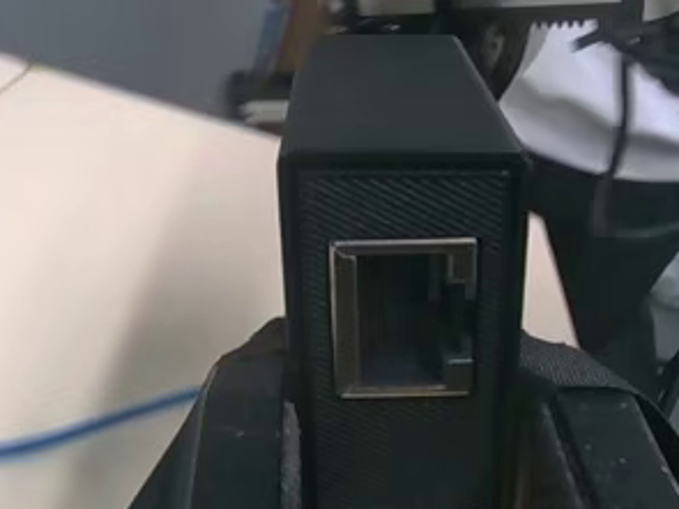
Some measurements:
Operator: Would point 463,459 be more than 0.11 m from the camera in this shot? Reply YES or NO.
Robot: NO
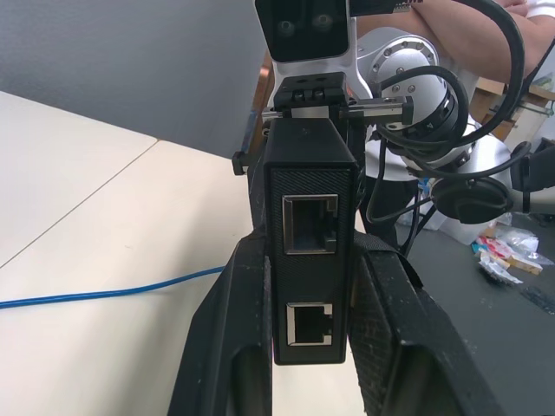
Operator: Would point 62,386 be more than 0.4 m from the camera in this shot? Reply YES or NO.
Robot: NO
